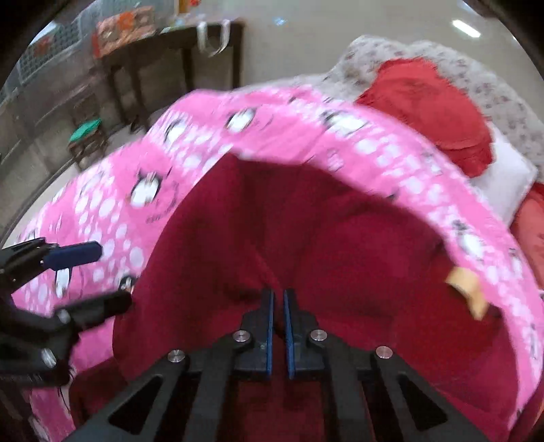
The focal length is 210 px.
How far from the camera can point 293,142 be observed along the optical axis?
0.564 feet

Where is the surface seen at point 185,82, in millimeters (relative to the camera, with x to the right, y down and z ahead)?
(-914, -1655, 1580)

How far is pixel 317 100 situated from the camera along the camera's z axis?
0.406 m

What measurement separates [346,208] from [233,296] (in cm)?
8.9

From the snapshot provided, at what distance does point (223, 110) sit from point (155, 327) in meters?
0.239

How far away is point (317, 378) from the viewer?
6.3 centimetres

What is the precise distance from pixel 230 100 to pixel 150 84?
2.032 metres

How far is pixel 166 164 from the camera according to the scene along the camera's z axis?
18.9cm

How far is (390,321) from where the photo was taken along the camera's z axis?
107 mm

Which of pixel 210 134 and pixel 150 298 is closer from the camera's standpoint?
pixel 150 298

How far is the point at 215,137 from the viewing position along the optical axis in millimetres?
194

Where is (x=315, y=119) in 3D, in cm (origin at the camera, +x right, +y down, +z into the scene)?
(4.3, -12.5, 18.7)

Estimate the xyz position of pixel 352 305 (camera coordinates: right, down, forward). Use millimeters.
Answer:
(47, 38, 114)

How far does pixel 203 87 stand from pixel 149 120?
2.798ft

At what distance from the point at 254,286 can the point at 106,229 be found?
152 mm

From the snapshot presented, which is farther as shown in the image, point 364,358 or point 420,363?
point 420,363

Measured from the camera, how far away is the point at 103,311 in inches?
3.41

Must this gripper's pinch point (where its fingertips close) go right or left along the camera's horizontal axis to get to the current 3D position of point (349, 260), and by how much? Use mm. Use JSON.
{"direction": "right", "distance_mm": 45}

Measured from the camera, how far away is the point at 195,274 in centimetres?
11.4

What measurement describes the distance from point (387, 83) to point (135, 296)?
2.260 feet

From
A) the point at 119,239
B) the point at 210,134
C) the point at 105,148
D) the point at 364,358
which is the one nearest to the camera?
the point at 364,358

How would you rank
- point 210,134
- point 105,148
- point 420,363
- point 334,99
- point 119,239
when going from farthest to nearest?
point 105,148 → point 334,99 → point 210,134 → point 119,239 → point 420,363

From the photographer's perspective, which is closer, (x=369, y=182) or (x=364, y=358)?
(x=364, y=358)

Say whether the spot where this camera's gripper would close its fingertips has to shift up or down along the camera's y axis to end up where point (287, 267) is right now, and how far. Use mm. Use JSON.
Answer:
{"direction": "up", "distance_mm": 21}

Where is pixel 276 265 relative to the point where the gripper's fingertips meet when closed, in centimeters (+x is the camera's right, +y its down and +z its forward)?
(0.1, -2.2, -0.4)

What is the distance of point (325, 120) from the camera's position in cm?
18.5

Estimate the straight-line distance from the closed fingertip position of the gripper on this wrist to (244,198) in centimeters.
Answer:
6.7
